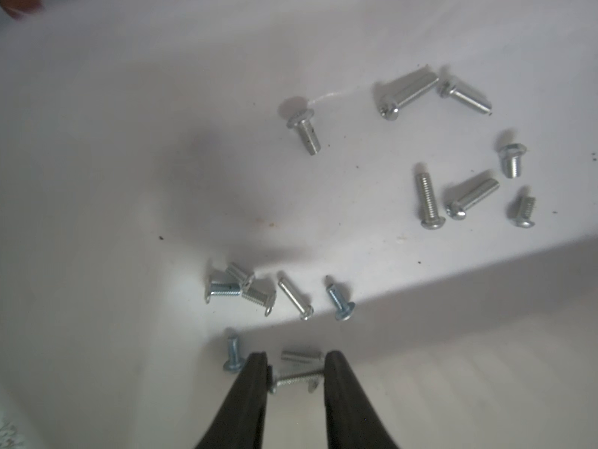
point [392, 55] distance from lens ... 8.8cm
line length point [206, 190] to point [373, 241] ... 7.4cm
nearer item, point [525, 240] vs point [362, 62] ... point [362, 62]
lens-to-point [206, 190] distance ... 10.2cm
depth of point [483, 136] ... 10.0cm
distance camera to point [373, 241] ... 11.2cm
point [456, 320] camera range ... 12.3cm
